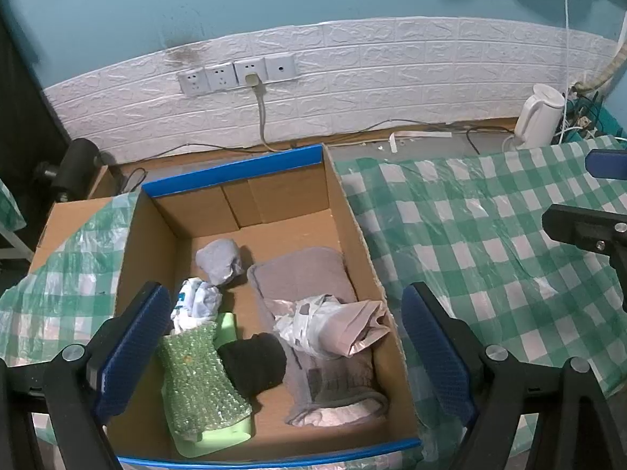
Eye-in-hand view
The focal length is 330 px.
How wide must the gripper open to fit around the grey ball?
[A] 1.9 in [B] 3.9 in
[A] 1.9 in
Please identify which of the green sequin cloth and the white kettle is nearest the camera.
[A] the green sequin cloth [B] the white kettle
[A] the green sequin cloth
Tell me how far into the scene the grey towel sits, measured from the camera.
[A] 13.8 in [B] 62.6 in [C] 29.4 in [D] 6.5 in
[A] 13.8 in
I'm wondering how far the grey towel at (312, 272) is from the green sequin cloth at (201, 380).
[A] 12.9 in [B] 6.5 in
[B] 6.5 in
